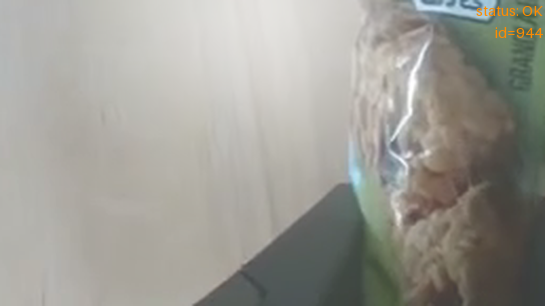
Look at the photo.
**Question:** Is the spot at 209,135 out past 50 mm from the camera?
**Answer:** Yes

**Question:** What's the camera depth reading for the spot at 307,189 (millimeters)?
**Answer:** ~100 mm

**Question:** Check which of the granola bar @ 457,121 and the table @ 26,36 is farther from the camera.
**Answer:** The table

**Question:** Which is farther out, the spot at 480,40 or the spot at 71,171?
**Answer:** The spot at 71,171

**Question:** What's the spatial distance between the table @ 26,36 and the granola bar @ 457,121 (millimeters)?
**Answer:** ~63 mm

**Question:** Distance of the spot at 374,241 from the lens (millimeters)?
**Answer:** ~79 mm

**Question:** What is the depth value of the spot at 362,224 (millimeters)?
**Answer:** ~88 mm

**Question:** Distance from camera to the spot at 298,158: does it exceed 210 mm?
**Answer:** No

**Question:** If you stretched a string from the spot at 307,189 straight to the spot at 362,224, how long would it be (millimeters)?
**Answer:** ~15 mm

